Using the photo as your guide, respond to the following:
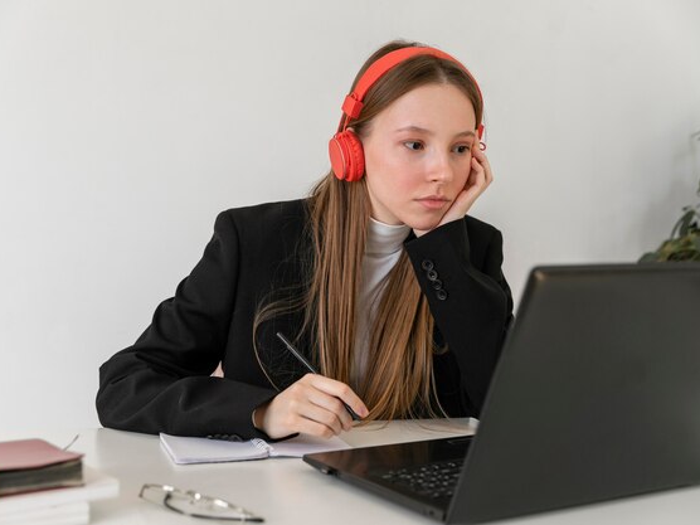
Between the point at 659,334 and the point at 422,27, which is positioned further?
the point at 422,27

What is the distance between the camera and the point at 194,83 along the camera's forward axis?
1.98 meters

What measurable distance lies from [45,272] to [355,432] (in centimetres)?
88

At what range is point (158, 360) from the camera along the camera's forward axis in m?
1.50

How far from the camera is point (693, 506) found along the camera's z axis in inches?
36.7

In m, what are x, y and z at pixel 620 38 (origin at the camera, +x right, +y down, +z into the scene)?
(0.85, -0.71, 2.66)

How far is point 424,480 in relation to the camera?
92cm

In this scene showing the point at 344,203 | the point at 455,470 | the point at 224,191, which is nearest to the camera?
the point at 455,470

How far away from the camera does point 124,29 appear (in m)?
1.89

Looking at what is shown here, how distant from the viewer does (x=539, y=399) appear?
748mm

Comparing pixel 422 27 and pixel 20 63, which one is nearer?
pixel 20 63

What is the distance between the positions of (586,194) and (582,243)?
0.50ft

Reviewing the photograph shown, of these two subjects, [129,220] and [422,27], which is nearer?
[129,220]

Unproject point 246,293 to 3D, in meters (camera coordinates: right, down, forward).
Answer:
(-0.20, 0.06, 1.64)

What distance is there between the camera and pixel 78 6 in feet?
6.04

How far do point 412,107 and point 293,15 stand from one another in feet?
2.29

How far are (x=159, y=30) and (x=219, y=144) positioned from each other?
293 millimetres

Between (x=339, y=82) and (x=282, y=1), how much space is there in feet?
0.81

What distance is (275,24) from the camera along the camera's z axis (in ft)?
6.81

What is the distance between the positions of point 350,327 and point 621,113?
149 cm

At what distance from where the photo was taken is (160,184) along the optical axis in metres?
1.96

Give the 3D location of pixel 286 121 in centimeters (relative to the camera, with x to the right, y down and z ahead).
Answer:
(-16, -35, 210)

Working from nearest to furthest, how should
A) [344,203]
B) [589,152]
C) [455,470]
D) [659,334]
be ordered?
[659,334], [455,470], [344,203], [589,152]
